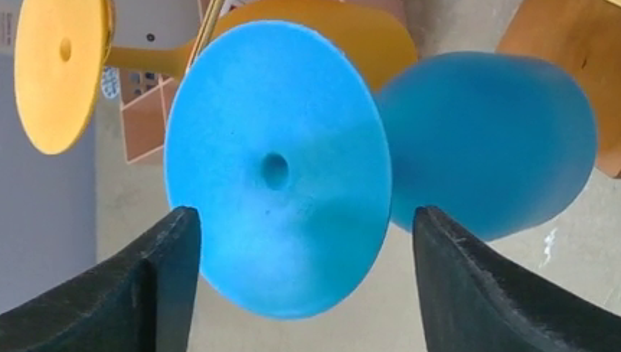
Which is closest to the camera between point (568,110) and point (359,194)? Point (359,194), I think.
Distance of point (29,28) from camera < 0.4 metres? yes
Estimate how far from the lens point (481,80) is. I need it in meters. About 0.215 metres from the camera.
Please tell me the depth of point (225,308) as seen from the camera. I need it in meters. 0.695 metres or so.
Which sits in front relative to the camera, point (257,286) or point (43,94)? Point (257,286) is closer to the camera.
How far apart, point to point, are point (568,110) and point (29,28)? I need it in meters. Just about 0.207 metres.
